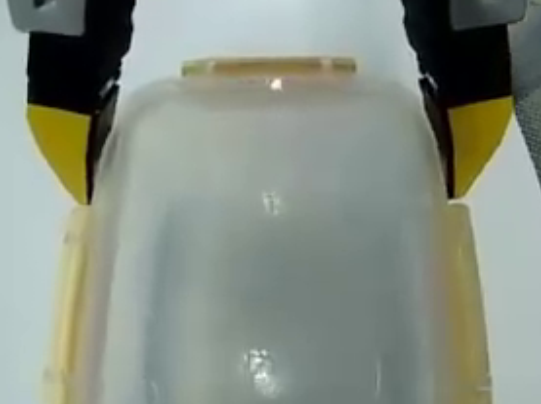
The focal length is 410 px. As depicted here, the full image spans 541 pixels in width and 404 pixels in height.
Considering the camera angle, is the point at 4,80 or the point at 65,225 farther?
the point at 4,80

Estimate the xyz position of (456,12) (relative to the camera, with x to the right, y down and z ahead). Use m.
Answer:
(0.042, -0.047, 0.084)

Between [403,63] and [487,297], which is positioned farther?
[403,63]

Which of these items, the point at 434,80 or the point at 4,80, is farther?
the point at 4,80

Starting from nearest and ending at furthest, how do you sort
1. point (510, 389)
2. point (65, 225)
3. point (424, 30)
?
1. point (424, 30)
2. point (510, 389)
3. point (65, 225)

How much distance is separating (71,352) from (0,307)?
0.124 meters

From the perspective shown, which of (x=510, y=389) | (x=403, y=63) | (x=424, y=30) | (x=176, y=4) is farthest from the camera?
(x=176, y=4)

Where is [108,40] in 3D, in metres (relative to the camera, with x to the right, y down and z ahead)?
(-0.041, -0.043, 0.096)

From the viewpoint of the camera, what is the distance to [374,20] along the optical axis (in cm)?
27.9

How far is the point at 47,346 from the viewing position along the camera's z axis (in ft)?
0.553

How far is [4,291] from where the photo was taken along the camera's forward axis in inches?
7.23

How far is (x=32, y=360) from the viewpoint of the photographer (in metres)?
0.165

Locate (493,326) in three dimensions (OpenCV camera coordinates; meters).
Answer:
(0.105, 0.054, 0.167)

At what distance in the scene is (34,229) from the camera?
0.201 metres

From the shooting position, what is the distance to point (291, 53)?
0.258m

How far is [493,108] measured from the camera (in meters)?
0.101

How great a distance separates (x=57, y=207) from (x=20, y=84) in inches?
5.28

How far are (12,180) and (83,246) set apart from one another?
0.154 m

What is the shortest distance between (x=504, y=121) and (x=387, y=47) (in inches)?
7.03

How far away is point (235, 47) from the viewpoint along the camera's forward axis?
0.263 m

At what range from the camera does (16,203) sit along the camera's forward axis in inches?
8.30

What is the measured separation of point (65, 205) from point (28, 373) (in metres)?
0.090

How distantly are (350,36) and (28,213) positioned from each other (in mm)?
231
